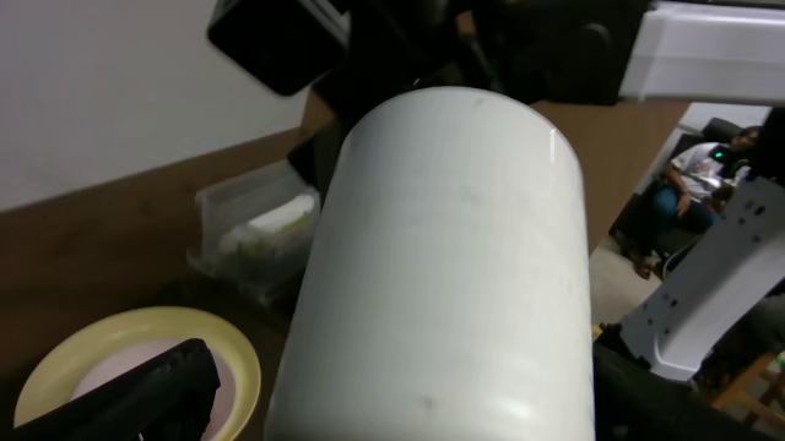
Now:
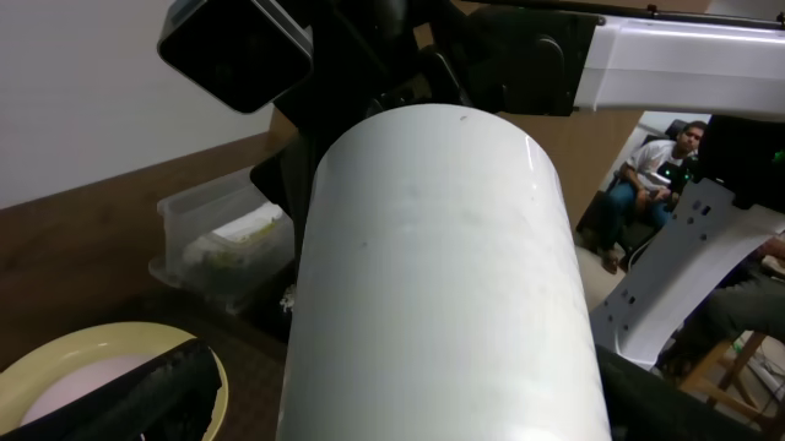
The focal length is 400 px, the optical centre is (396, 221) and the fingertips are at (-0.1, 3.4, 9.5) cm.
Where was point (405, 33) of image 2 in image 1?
[447, 21]
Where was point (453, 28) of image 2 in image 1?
[496, 16]
